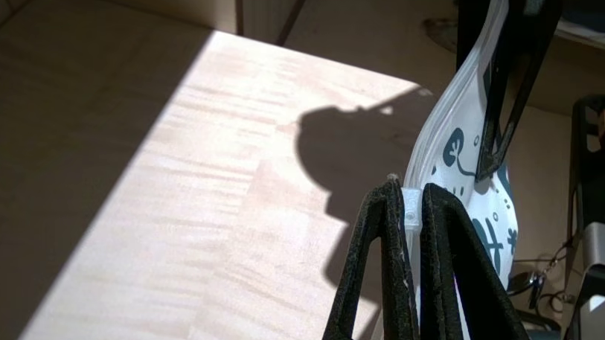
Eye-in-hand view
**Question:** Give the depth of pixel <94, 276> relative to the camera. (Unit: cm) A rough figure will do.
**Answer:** around 29 cm

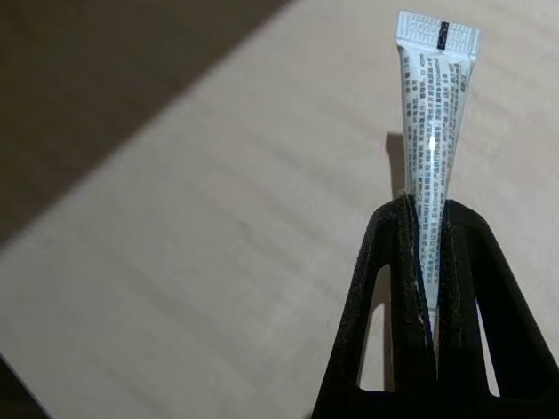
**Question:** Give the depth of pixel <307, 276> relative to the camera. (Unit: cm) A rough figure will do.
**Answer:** around 16 cm

